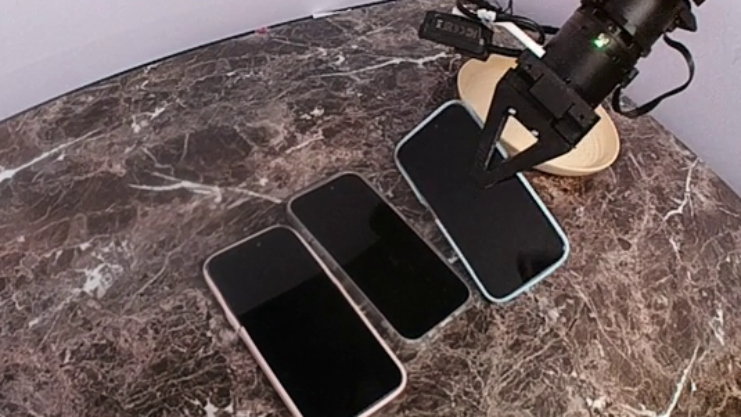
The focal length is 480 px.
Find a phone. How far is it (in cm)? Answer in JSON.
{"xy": [331, 369], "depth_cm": 28.9}
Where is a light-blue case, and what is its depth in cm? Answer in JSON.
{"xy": [495, 299], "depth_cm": 33.1}
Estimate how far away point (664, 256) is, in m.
0.387
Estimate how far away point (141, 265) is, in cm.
33.6
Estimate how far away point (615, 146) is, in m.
0.441
